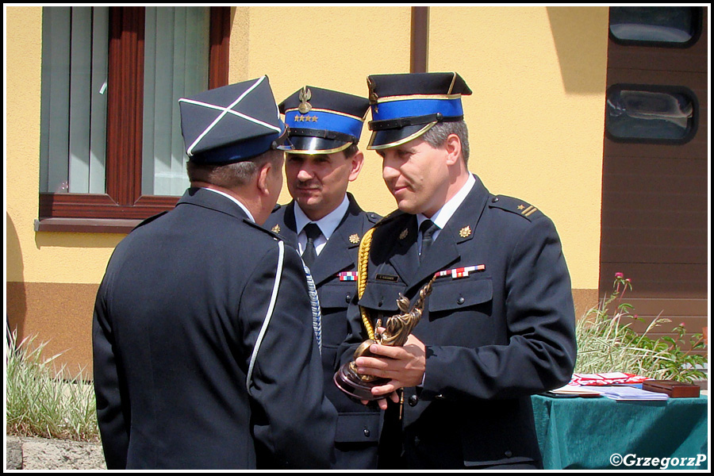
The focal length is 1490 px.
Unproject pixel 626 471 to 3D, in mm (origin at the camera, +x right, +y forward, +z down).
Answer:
(1120, 6180, 971)

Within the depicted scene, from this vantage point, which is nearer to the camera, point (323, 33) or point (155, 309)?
point (155, 309)

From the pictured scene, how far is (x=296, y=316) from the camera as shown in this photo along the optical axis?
3551 millimetres

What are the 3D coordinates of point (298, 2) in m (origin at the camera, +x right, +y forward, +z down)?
(-0.39, 9.95, -1.57)

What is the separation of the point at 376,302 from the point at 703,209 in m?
7.34

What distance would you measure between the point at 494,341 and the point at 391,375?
0.45m

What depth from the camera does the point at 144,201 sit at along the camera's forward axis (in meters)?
10.3

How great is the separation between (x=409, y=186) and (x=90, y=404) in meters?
4.41

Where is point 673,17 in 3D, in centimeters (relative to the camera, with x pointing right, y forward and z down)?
(240, 1126, -167)

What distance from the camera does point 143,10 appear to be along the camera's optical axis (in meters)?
10.3

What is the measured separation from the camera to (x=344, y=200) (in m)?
6.00

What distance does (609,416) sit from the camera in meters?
6.16

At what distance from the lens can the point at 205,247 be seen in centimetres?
354

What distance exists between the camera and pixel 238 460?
353 cm

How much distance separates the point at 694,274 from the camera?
11.4m

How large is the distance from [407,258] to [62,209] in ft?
19.5

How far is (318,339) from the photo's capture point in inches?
161

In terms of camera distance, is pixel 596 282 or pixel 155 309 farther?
pixel 596 282

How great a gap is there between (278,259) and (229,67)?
6.84 metres

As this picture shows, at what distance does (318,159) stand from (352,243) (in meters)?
0.38

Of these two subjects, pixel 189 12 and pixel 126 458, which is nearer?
pixel 126 458
